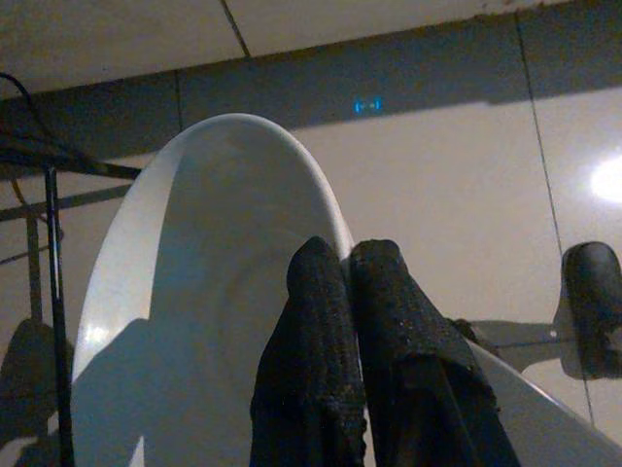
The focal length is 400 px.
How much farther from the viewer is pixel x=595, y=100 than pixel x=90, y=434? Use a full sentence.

Subtracting the depth of pixel x=90, y=434 from that of pixel x=595, y=100 gives 431 mm.

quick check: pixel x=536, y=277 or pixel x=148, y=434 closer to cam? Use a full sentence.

Of pixel x=536, y=277 and pixel x=148, y=434, the shallower in depth is pixel x=148, y=434.

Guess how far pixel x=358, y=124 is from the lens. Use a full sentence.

From the lens, pixel x=358, y=124 is about 637 mm away.

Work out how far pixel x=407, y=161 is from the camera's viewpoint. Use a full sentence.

Pixel x=407, y=161 sits 626 mm from the camera.

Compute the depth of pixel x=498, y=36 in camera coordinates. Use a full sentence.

From where the picture was taken, pixel x=498, y=36 is about 621 mm away.

